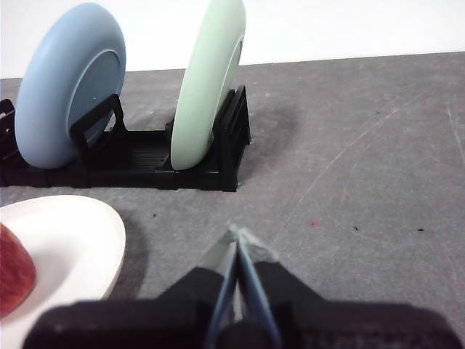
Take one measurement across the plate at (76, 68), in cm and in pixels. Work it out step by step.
Physical span ≈ 17.8 cm
Edge pixels: (21, 154), (113, 18)
Span in the image = √((113 - 21)² + (154 - 18)²) = 164 px
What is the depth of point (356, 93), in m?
0.54
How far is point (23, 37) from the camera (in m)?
0.79
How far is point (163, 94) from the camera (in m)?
0.64
